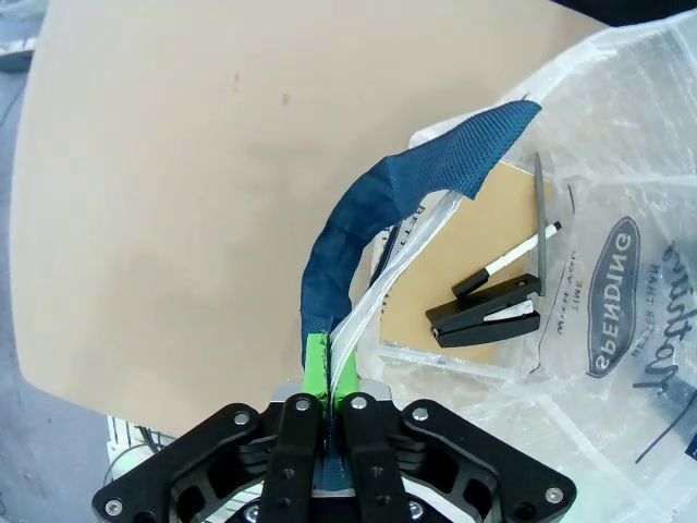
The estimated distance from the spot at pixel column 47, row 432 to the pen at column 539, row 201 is 207.9 cm.
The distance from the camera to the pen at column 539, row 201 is 38.5 cm.
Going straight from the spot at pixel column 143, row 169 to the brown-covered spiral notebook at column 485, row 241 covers 38.1 cm.
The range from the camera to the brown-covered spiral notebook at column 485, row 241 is 40.5 cm.
